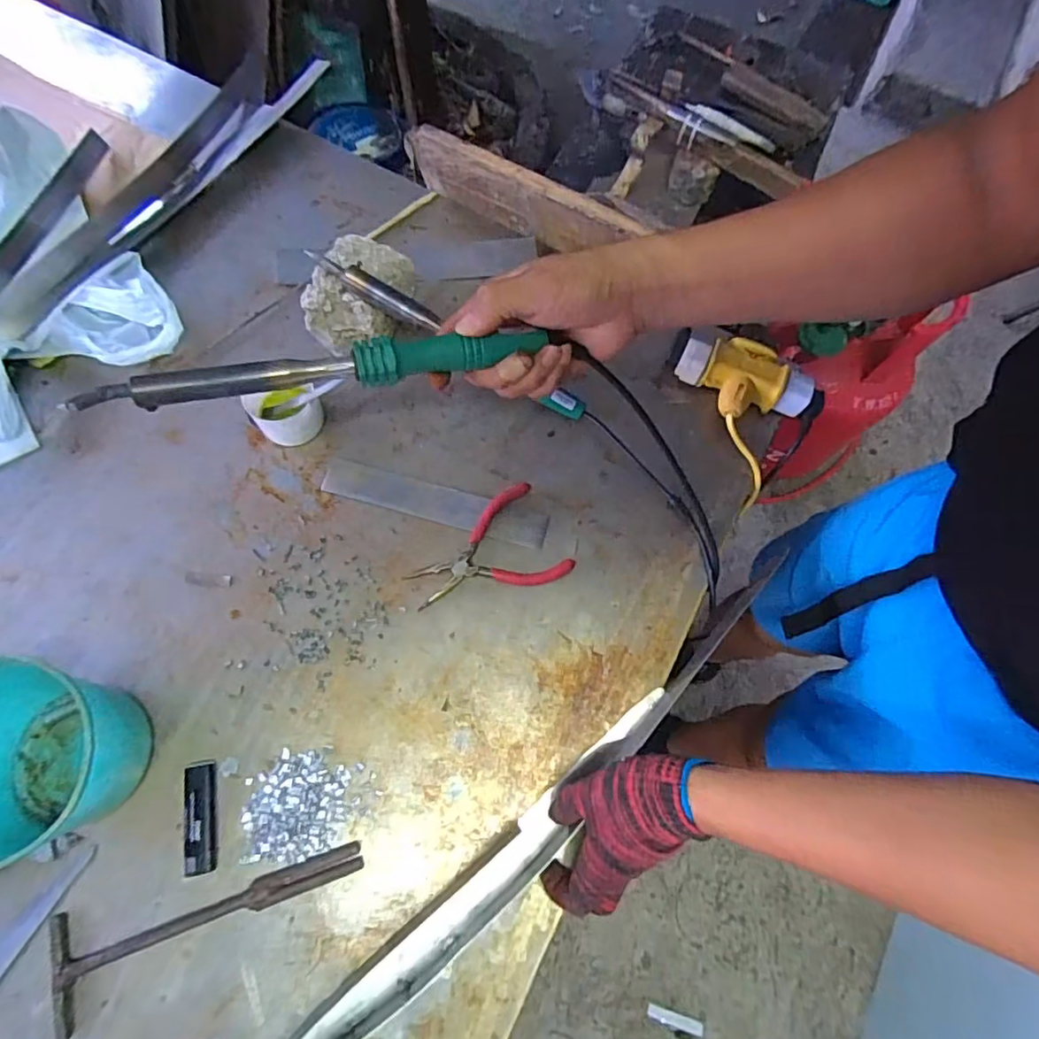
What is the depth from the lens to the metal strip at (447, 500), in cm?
58.0
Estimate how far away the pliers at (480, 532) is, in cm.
55.7
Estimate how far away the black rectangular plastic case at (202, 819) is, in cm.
46.7
